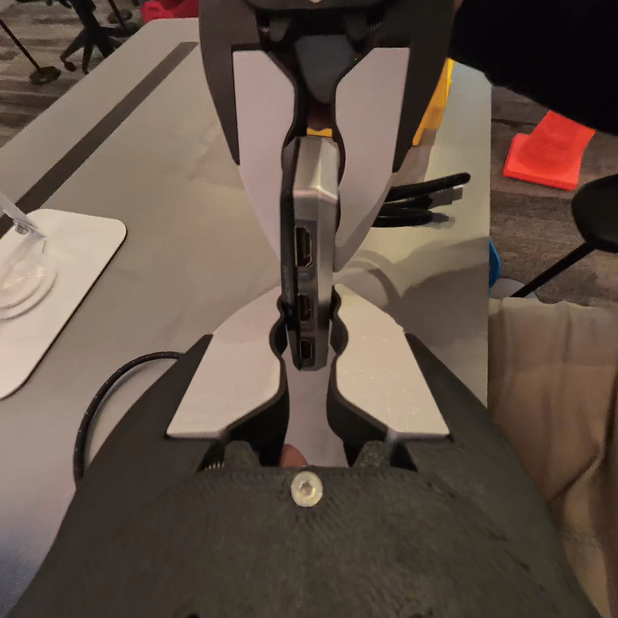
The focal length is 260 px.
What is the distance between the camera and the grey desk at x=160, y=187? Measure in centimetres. The camera is 35.8 cm from the grey desk at x=160, y=187.
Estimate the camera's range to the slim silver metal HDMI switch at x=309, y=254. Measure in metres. About 0.086 m from the camera.
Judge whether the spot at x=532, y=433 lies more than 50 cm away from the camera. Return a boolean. false
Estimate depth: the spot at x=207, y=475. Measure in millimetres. Somewhere near 51 mm.
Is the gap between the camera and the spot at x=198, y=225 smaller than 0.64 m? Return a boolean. true
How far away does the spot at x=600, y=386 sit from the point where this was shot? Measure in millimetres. Close to 214 mm.
